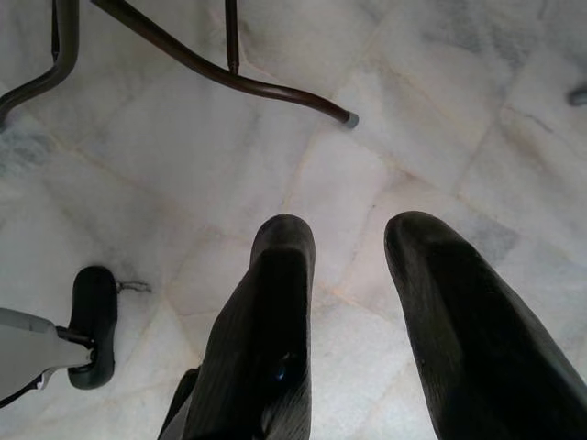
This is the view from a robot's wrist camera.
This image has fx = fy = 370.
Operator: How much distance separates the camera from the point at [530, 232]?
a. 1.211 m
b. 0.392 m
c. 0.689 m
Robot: c
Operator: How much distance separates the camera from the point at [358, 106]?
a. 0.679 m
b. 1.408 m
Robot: a
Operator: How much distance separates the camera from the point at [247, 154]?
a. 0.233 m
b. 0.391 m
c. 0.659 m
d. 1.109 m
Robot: c
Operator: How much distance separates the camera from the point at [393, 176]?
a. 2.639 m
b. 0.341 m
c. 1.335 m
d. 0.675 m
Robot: d
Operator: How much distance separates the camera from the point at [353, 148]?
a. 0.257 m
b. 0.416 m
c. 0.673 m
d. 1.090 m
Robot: c
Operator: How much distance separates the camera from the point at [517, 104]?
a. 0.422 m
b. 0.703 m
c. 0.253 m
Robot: b
